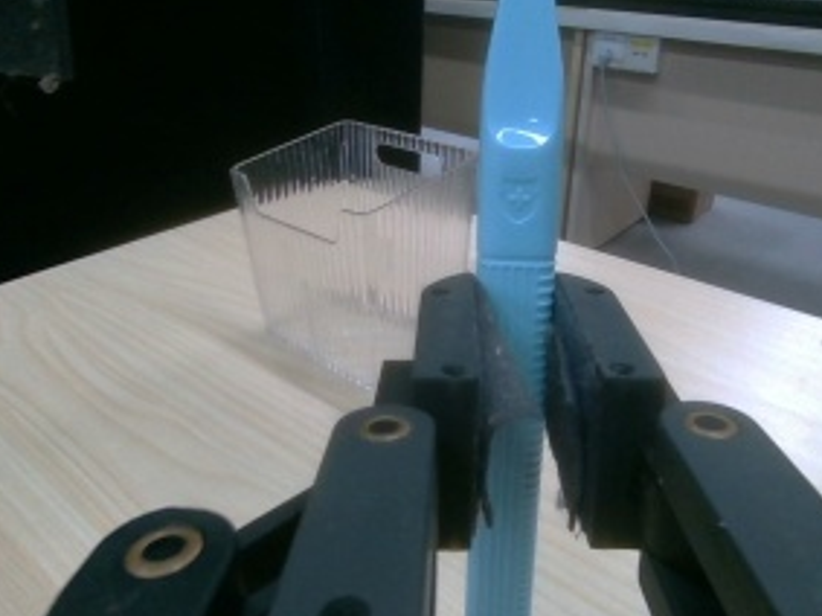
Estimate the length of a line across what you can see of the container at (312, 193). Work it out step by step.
Actual size ≈ 15.9 cm
Edge pixels: (342, 375), (357, 122)
Size in pixels = sqrt((357 - 342)^2 + (375 - 122)^2) = 253 px
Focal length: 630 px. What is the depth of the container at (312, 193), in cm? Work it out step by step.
Depth = focal length * actual size / size in pixels = 630 * 15.9 / 253 = 39.6 cm
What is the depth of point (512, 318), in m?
0.086
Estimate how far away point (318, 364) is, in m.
0.367
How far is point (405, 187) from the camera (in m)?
0.390
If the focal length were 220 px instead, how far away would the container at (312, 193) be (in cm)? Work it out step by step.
Depth = focal length * actual size / size in pixels = 220 * 15.9 / 253 = 13.8 cm
